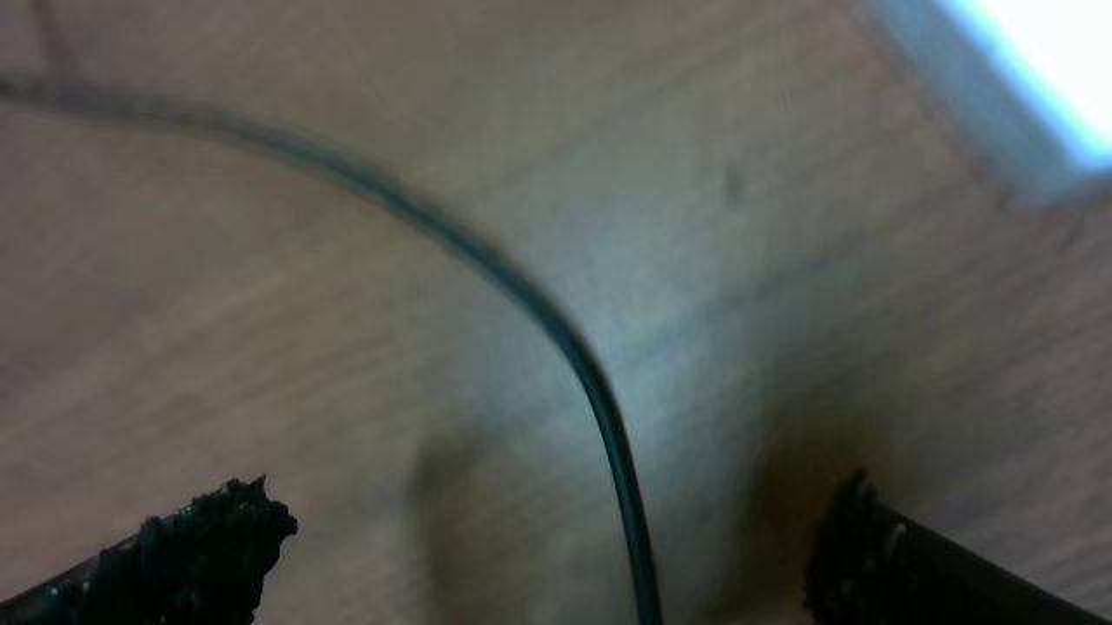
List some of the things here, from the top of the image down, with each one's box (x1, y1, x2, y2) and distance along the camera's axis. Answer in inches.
- white box: [872, 0, 1112, 205]; 3.9 in
- black cable: [0, 75, 662, 625]; 7.9 in

